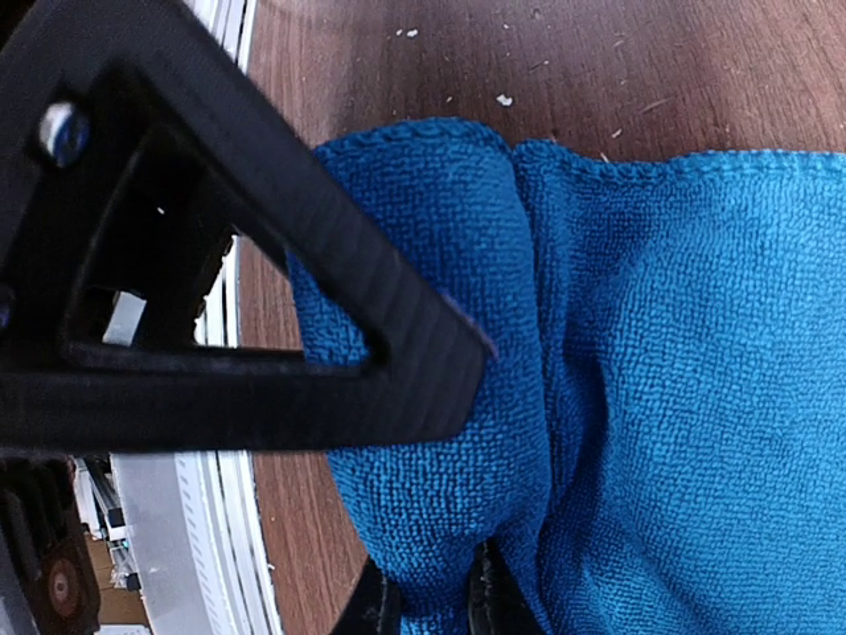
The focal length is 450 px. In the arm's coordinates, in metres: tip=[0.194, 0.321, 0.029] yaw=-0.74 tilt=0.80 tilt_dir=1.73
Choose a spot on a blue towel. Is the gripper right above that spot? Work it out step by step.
Blue towel: pixel (648, 457)
Going straight down, the gripper lands at: (492, 522)
Offset right in the image: about 0.043 m
Offset up in the image: about 0.026 m
Image right, in the arm's axes = (cos(yaw), sin(yaw)) = (cos(-0.74), sin(-0.74)) = (0.738, -0.674)
Image up, in the arm's axes = (-sin(yaw), cos(yaw)) = (0.674, 0.738)
Move = offset right * image right + offset up * image up = 0.043 * (0.738, -0.674) + 0.026 * (0.674, 0.738) = (0.049, -0.010) m
New position = tip + move = (0.194, 0.321) + (0.049, -0.010) = (0.243, 0.311) m
Length of the move = sqrt(0.049^2 + (-0.010)^2) = 0.050 m
Lined up (within 0.02 m)? 0.050 >= 0.02, so no
